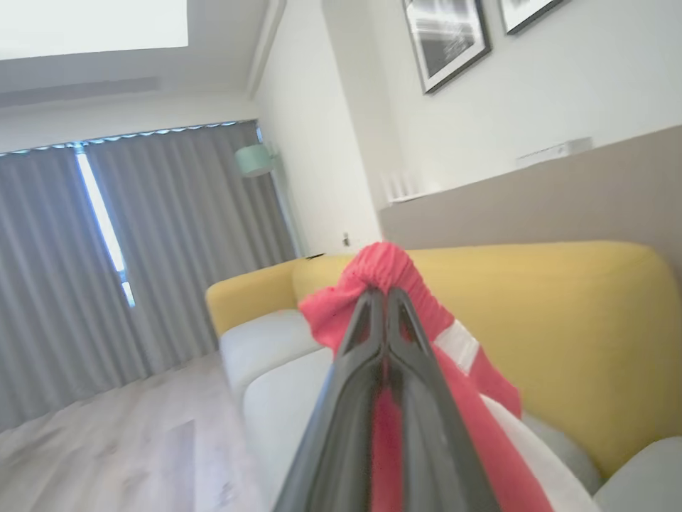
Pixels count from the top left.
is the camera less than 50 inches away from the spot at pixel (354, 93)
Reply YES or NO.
NO
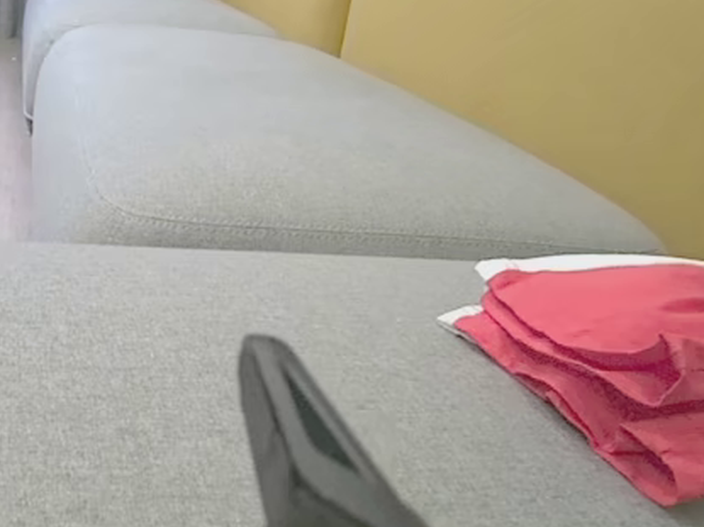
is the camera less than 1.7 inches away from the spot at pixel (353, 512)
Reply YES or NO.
NO
